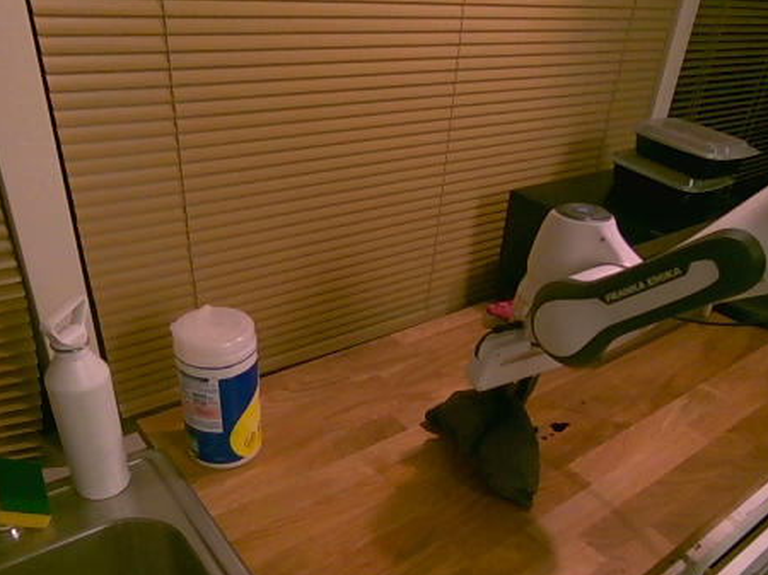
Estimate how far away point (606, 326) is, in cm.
69.8
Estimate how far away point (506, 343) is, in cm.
87.4
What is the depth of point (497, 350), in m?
0.868
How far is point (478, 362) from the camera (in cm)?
88.6
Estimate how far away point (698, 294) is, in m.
0.630
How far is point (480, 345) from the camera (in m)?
0.867
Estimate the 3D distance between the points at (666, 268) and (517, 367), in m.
0.307
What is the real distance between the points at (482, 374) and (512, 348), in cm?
5.2
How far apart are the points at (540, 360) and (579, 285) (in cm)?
23.5
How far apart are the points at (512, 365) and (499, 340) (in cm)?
5.1
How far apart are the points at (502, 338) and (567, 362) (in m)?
0.149
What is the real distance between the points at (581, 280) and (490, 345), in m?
0.170
